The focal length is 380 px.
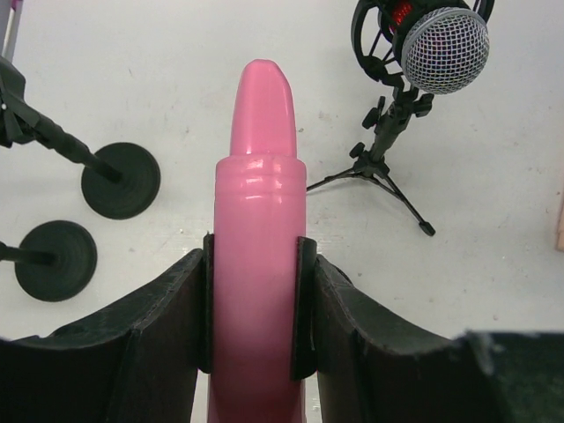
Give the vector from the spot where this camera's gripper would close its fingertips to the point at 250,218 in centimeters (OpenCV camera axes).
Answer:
(-0.1, -1.7, -3.2)

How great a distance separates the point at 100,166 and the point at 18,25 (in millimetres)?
349

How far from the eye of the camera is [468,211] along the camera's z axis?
0.504 m

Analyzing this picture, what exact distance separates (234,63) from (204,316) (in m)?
0.507

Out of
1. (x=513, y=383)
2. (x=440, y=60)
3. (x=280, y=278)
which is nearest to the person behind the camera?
(x=513, y=383)

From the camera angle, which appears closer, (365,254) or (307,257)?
(307,257)

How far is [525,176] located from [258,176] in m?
0.513

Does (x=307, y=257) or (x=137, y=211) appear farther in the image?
(x=137, y=211)

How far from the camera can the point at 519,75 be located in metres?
0.541

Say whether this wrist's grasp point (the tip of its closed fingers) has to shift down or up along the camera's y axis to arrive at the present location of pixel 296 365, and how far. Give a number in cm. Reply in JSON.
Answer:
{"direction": "down", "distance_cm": 2.9}

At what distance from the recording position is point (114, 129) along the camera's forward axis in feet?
1.807

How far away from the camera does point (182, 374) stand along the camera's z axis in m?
0.105

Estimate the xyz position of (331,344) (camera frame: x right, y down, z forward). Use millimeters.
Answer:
(12, 32, 90)

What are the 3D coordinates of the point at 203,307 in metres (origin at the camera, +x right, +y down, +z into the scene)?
(-0.027, 0.033, 0.130)

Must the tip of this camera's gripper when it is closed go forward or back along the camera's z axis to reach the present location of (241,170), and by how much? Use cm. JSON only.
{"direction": "back", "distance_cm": 3.0}

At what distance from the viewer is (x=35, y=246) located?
1.649 ft

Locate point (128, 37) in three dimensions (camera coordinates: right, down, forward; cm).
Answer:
(-23.8, -26.8, 58.1)

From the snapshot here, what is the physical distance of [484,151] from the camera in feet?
1.706

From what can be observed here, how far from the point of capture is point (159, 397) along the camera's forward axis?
0.083m

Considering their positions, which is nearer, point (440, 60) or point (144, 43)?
point (440, 60)

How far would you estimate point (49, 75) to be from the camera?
57.4 centimetres

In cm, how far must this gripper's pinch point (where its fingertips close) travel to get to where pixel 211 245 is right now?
2.9

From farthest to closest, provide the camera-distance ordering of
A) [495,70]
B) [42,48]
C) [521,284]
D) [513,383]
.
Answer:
1. [42,48]
2. [495,70]
3. [521,284]
4. [513,383]

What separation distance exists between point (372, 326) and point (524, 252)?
1.658 feet

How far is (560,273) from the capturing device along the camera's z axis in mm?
482

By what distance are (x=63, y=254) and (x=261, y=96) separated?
478mm

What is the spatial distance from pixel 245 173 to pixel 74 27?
24.84 inches
